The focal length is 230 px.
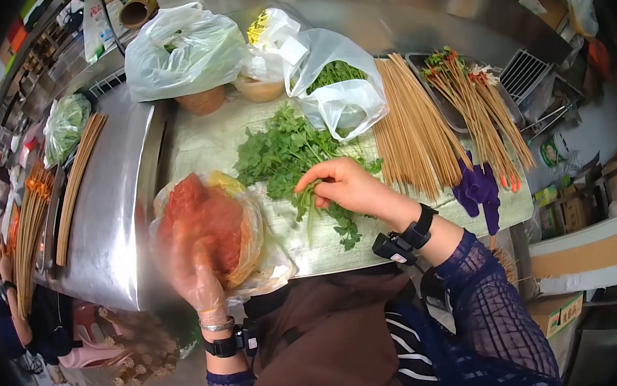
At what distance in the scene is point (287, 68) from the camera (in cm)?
40.4

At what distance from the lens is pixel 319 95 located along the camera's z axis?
0.42m

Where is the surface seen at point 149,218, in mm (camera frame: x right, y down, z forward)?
(-300, 46, 349)

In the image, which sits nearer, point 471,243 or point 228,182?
point 471,243

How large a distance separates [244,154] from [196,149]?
15.1cm

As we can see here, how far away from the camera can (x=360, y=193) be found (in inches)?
11.16

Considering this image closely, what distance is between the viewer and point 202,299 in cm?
26.0

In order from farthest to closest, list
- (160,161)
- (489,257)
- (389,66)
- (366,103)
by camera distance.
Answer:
1. (389,66)
2. (160,161)
3. (366,103)
4. (489,257)

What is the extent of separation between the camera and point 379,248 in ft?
1.03

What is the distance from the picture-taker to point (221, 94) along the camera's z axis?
48.6 centimetres

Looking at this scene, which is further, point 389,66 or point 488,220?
point 389,66

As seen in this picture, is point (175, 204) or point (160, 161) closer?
point (175, 204)

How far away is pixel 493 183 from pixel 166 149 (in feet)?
2.60

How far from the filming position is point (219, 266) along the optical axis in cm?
33.8

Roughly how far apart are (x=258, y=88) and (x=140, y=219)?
0.37 m

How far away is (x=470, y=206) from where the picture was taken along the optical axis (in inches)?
15.85

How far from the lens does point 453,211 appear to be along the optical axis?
41.9 centimetres

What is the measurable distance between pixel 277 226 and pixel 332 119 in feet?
0.75

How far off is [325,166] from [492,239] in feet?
1.39

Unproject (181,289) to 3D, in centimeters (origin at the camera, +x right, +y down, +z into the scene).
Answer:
(-17.4, 13.1, 25.5)

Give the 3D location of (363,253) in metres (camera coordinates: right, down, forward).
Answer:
(0.101, 0.112, 0.400)

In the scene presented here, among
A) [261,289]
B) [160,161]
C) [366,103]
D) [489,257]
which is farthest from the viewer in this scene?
[160,161]

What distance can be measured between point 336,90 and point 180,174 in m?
0.38
